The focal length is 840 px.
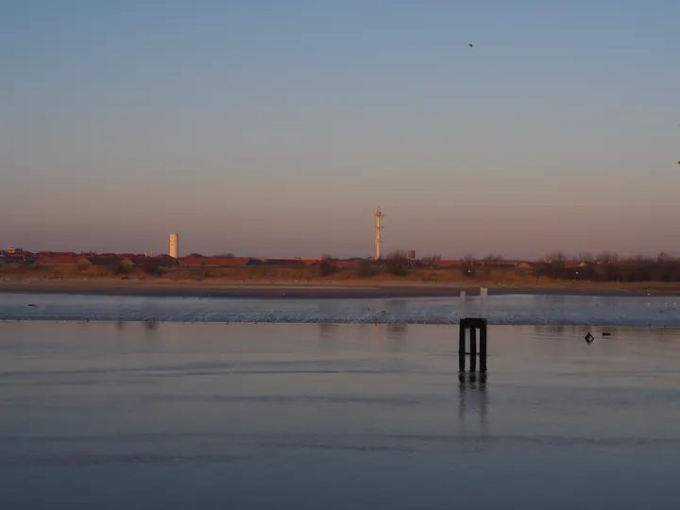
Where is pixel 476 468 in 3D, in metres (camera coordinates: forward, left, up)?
(10.59, -1.71, -2.69)

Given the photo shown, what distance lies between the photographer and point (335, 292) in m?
63.8

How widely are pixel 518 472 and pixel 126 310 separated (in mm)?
32386

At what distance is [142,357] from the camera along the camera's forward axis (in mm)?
21266

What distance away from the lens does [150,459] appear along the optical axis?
10.8 meters

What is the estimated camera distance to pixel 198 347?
23922 mm

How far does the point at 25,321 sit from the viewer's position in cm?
3281

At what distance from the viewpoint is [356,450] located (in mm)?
11469

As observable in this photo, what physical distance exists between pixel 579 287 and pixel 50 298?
48125mm

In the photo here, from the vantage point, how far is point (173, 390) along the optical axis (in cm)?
1614

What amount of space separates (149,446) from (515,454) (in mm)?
4962

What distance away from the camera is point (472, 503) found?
915cm

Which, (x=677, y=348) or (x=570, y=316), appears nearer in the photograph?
(x=677, y=348)

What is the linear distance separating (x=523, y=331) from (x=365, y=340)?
7203 mm

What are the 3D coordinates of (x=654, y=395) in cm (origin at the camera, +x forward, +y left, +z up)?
(1619, -603, -269)

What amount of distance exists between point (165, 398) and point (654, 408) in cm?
870

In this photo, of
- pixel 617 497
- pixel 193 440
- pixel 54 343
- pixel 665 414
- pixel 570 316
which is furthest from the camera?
pixel 570 316

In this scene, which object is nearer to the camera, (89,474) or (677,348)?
(89,474)

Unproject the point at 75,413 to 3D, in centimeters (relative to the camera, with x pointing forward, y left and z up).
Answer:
(1376, 432, -258)

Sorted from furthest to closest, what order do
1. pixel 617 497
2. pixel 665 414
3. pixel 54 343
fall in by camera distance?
pixel 54 343
pixel 665 414
pixel 617 497

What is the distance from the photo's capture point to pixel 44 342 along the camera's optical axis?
24.7 m

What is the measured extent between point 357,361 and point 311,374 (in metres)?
2.60
